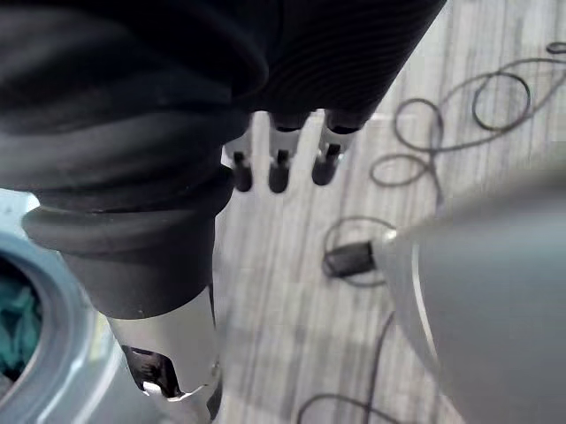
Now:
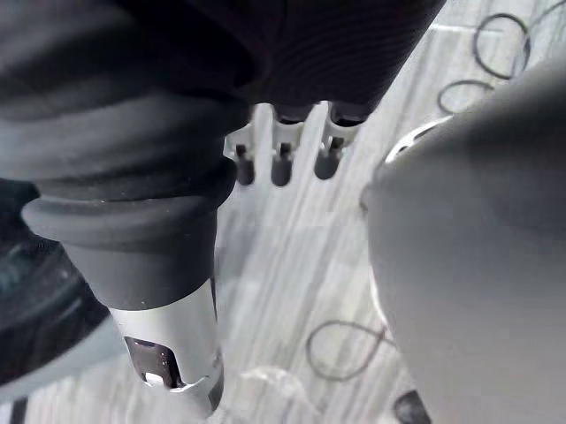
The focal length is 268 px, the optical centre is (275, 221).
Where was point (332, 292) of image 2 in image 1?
[313, 365]
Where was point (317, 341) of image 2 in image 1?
[306, 419]
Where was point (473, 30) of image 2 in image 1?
[391, 116]
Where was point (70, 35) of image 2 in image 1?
on the gripper
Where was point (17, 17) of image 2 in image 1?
on the gripper
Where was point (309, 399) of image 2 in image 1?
out of view
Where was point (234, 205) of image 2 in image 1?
hidden
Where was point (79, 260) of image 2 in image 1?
on the gripper
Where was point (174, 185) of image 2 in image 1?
on the gripper
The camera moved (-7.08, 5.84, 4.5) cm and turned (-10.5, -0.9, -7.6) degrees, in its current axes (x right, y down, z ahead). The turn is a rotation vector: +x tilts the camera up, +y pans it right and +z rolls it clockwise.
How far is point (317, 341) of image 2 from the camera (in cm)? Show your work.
Same point in image 1: (306, 419)
Lens distortion: small
Without the rotation = (306, 419) rotated by (10.5, 0.9, 7.6) degrees = (286, 354)
Disparity in x = 286 - 317 = -31 px
Pixels from centre = 286 - 275 = 11 px
Depth = (focal length × move right - pixels from centre × move ahead) / disparity = (268 × (-7.08) - 11 × 4.5) / (-31) = (-1897.44 - 49.5) / (-31) = -1946.94 / (-31) = 62.8 cm
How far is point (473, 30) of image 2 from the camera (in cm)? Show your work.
Same point in image 1: (391, 116)
Lens distortion: small
Without the rotation = (391, 116) rotated by (10.5, 0.9, 7.6) degrees = (424, 72)
Disparity in x = 424 - 473 = -49 px
Pixels from centre = 424 - 275 = 149 px
Depth = (focal length × move right - pixels from centre × move ahead) / disparity = (268 × (-7.08) - 149 × 4.5) / (-49) = (-1897.44 - 670.5) / (-49) = -2567.94 / (-49) = 52.4 cm
